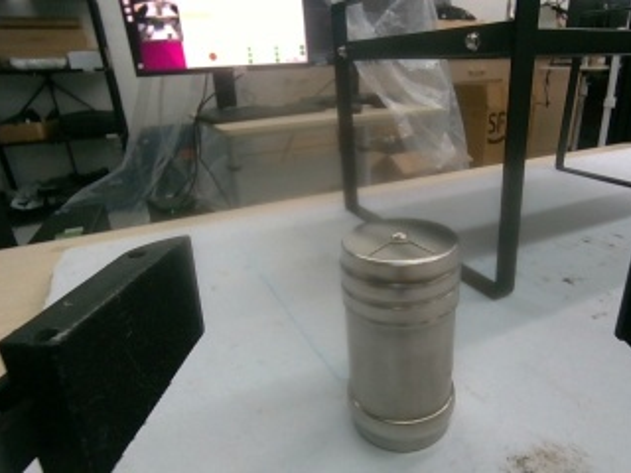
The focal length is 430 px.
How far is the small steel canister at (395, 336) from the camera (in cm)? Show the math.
Real span ≈ 3.7 cm
Edge pixels: (348, 336), (452, 336)
Span in the image = 452 - 348 = 104 px
Distance from the camera = focal length * real span / span in the image = 430 * 3.7 / 104 = 15.3 cm
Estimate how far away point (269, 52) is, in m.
1.56
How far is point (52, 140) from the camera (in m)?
2.37
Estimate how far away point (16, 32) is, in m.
2.24
